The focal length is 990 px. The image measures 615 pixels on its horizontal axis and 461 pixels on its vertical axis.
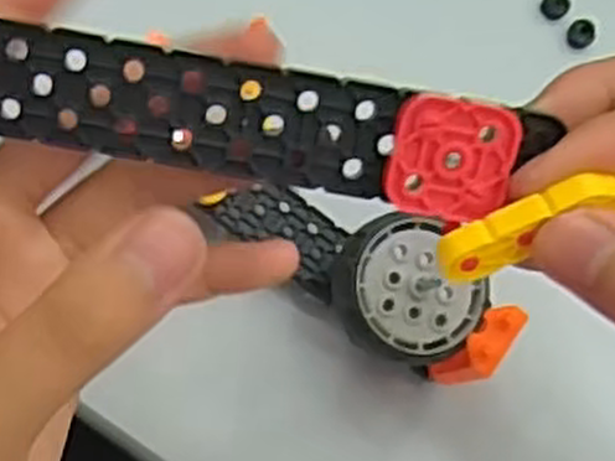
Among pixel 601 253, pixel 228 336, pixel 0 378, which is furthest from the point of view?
pixel 228 336

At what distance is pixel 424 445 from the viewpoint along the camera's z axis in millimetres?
351

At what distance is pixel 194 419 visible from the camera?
0.34 meters

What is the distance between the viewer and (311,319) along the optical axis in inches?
14.05

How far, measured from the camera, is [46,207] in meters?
0.24

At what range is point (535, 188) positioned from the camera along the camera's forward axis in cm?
21.4

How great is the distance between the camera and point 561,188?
0.696 ft

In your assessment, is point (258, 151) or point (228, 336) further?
point (228, 336)

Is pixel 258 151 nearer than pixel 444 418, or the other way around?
pixel 258 151

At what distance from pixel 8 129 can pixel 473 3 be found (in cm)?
24.3

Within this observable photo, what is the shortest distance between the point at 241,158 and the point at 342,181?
0.91 inches

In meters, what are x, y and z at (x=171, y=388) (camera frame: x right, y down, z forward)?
(-0.047, 0.055, 0.339)

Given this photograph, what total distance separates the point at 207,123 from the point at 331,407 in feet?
0.53

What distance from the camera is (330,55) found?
0.40 metres

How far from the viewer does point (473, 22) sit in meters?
0.41

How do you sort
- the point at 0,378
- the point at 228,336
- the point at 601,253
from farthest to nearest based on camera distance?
1. the point at 228,336
2. the point at 601,253
3. the point at 0,378

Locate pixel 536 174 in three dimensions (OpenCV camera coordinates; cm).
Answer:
(4.7, -1.1, 21.3)

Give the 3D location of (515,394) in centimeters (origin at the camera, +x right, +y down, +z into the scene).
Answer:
(7.3, 5.9, 36.2)

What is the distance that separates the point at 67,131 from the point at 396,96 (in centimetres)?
7.2

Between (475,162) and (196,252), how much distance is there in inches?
2.63

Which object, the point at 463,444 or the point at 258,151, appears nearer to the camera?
the point at 258,151

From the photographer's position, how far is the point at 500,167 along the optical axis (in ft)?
0.71

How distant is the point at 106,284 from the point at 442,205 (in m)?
0.08
